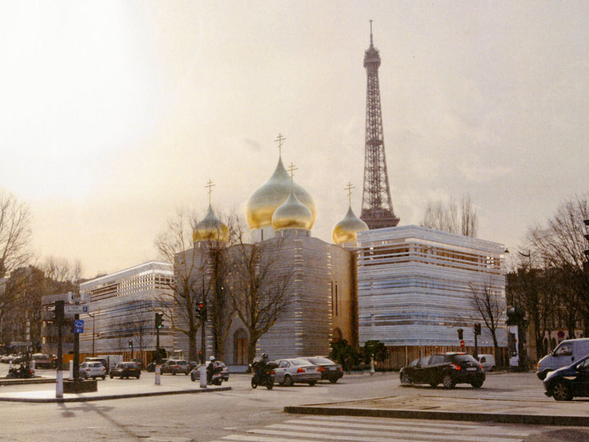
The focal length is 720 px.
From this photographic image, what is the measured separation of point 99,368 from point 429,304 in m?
28.4

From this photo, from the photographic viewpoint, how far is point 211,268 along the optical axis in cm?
5806

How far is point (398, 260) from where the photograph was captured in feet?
200

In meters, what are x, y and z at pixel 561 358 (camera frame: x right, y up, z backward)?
(11.66, -6.04, -32.20)

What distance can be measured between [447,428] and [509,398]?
842cm

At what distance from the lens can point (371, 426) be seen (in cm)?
1455

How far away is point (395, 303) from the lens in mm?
59945

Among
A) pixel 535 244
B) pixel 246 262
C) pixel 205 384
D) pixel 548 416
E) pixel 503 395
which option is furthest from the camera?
pixel 246 262

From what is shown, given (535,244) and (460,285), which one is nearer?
(535,244)

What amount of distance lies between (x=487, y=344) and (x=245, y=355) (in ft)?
72.3

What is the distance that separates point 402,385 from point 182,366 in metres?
26.3

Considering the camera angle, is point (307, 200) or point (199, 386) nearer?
point (199, 386)

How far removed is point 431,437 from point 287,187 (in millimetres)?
59275

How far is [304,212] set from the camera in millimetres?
66335

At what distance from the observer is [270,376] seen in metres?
30.2

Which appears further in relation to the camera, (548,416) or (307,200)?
(307,200)

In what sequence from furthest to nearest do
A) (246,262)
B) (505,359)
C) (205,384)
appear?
1. (505,359)
2. (246,262)
3. (205,384)

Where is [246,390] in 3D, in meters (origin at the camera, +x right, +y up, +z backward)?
(-1.96, -6.91, -29.23)

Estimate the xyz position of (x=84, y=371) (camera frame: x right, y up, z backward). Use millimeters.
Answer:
(-12725, -9101, -43030)

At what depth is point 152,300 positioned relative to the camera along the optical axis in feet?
252

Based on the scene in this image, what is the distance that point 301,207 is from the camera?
66.4 m

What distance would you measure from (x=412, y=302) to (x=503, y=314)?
12.8 m

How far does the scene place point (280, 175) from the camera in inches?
2848
